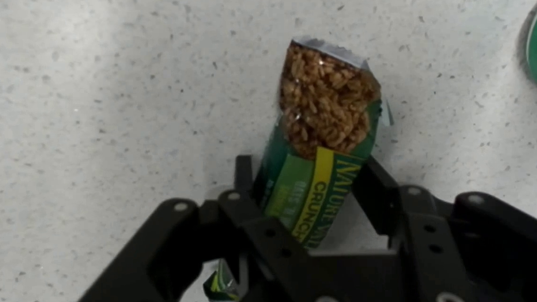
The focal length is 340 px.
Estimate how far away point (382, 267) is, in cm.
9.0
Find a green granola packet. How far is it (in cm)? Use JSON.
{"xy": [321, 141], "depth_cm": 13.3}
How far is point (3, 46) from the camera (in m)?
0.133
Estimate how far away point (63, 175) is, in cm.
15.7
